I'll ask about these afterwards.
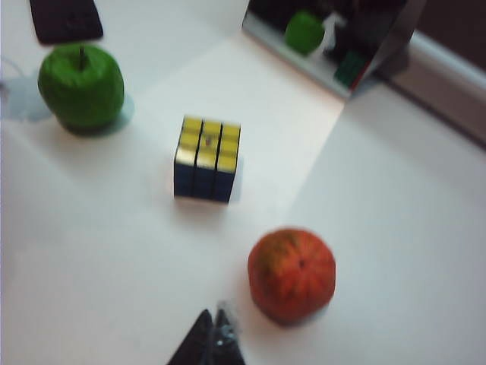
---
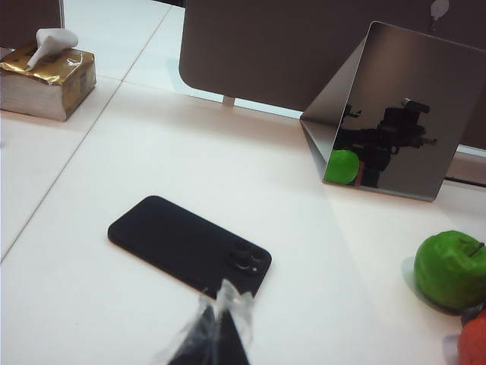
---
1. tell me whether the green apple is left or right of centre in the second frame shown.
Right.
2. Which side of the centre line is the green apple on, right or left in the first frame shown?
Left.
